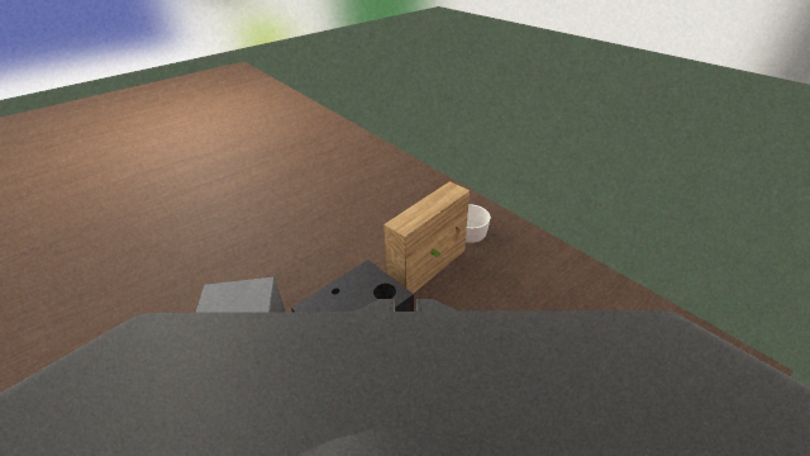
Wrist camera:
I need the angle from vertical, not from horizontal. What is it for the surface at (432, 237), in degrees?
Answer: 0 degrees
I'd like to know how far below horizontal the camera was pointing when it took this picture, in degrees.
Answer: 39 degrees
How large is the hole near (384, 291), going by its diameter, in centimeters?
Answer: 2 centimetres
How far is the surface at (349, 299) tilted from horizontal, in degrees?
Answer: 0 degrees
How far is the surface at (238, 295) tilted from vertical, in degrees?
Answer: 90 degrees
